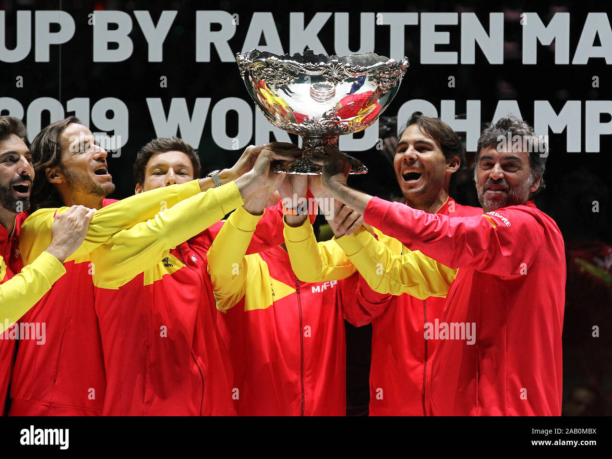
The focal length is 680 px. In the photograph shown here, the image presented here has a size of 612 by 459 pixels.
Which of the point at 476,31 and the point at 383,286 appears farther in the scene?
the point at 476,31

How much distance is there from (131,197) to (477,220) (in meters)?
1.82

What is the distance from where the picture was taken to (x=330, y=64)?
3.20m

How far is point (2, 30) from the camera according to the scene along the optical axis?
4.52m

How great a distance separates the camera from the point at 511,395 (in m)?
3.33

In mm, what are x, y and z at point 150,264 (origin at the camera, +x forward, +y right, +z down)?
(3514, -802, 180)

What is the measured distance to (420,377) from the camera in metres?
3.91

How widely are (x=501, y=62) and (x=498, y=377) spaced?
2.25 m

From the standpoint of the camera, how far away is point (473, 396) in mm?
3480

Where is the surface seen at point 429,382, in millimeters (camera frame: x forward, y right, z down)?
(3812, 696, 861)

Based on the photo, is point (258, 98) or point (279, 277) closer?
point (258, 98)

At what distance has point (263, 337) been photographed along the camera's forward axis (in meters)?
3.97

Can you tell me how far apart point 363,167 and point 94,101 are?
206cm

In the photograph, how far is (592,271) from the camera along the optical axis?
183 inches

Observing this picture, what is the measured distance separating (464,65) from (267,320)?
7.10 ft

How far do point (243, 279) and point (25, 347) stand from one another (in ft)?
4.16

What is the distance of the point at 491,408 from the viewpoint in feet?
11.0

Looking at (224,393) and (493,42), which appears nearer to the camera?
(224,393)

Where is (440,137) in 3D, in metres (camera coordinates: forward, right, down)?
(4.13, 0.82, -0.56)

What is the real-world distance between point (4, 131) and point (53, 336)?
1155 millimetres

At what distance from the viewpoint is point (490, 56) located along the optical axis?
180 inches
